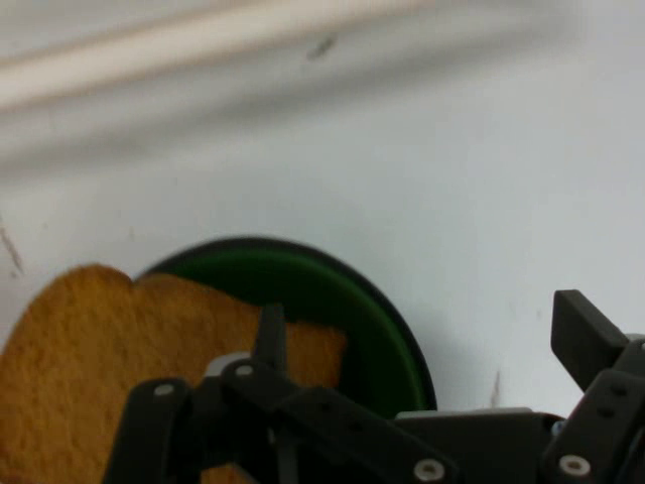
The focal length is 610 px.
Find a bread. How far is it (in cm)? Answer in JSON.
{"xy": [82, 353], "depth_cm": 23.2}
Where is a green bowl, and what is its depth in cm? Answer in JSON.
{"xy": [343, 303], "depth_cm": 26.9}
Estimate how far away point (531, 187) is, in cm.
30.5
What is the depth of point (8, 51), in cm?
30.8
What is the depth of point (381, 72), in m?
0.309
